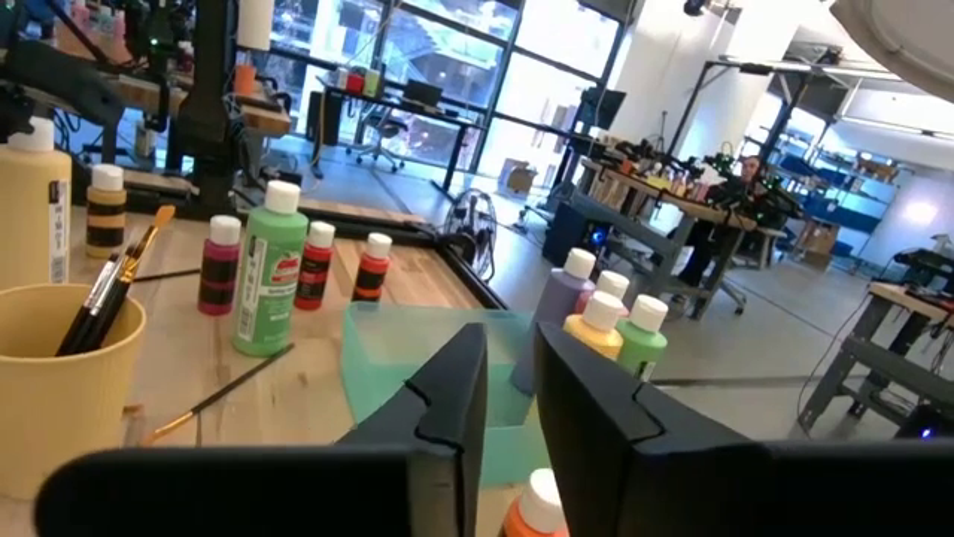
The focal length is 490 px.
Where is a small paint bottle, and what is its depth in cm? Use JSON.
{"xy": [316, 260], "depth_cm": 53.6}
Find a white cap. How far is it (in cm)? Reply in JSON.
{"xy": [647, 315], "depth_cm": 40.7}
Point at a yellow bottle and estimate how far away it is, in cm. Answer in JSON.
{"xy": [591, 327], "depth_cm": 38.7}
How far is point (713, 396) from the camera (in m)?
2.54
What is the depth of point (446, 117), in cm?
442.5
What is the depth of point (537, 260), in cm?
376.7
